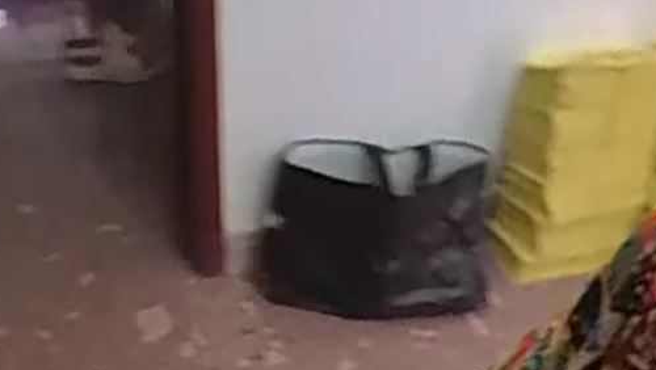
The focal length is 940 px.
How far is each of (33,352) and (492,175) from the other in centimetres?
82.4

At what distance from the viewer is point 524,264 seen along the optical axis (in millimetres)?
1613

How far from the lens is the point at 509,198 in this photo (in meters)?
1.618

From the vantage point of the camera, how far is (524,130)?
62.57 inches

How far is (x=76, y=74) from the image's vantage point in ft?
7.776

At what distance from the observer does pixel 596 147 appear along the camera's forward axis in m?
1.525

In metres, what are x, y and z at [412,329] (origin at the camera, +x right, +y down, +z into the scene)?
(0.138, 0.238, 1.548)

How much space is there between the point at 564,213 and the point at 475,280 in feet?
0.592

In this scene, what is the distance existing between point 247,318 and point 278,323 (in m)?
0.053

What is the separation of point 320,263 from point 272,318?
0.125m

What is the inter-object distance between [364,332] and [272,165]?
31.7 cm

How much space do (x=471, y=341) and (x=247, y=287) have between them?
1.250 feet

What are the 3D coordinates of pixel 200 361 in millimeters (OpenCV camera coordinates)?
(-210, 290, 1520)

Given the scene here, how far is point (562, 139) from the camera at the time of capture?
1.486 meters

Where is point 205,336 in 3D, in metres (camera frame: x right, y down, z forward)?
(-0.204, 0.253, 1.541)

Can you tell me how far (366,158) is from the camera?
1531 mm

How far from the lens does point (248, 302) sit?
61.93 inches

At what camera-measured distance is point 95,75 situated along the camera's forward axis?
2345mm
